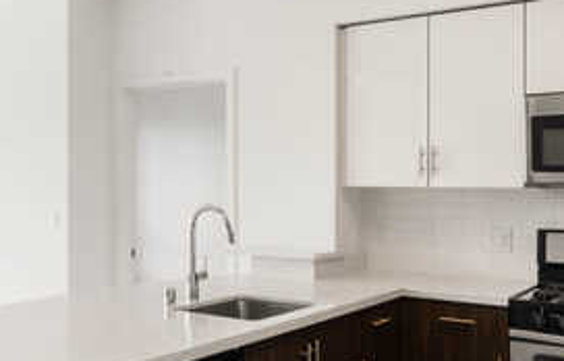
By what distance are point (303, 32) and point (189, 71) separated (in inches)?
31.6

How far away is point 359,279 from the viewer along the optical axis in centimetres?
394

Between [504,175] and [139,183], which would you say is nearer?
[504,175]

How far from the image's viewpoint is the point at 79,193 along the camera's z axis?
15.6ft

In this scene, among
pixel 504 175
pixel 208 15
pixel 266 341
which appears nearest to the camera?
pixel 266 341

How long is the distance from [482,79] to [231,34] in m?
1.52

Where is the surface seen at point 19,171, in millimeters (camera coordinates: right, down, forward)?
(-1737, -63, 5013)

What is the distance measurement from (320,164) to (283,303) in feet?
3.92

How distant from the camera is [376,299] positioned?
10.8 feet

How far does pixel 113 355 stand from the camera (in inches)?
76.5

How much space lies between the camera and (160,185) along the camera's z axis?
5058 millimetres

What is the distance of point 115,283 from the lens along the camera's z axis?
4894 millimetres

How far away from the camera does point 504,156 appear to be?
3.66 metres

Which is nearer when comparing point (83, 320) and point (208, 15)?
point (83, 320)

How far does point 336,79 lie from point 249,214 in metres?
0.90

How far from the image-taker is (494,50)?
371cm

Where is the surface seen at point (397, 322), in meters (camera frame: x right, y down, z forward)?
(0.52, 0.65, 3.53)

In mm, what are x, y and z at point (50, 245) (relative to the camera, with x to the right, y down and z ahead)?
(-1478, 414, 4809)

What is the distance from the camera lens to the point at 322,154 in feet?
13.6

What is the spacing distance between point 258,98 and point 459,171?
124 centimetres

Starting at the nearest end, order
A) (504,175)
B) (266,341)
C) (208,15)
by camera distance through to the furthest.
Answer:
1. (266,341)
2. (504,175)
3. (208,15)

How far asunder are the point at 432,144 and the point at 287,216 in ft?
2.93

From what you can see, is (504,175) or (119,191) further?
(119,191)
